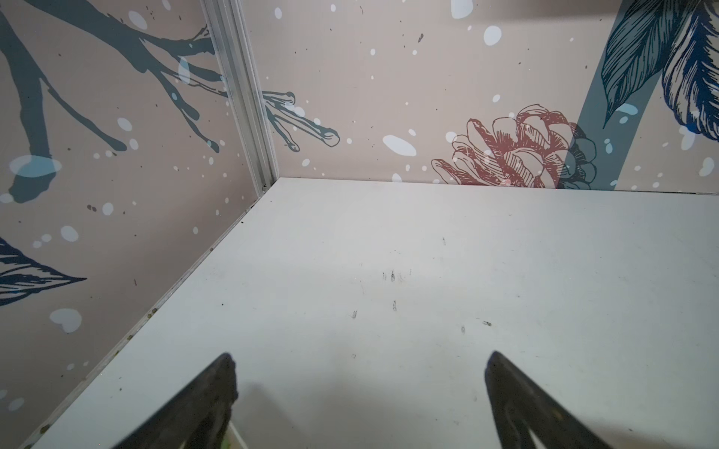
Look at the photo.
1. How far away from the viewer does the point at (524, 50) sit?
14.5in
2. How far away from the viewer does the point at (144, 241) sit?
12.2in
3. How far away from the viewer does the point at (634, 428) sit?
6.5in
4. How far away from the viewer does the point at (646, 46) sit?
13.6in
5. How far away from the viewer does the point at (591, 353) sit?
8.0in
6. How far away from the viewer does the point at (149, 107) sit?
12.0in
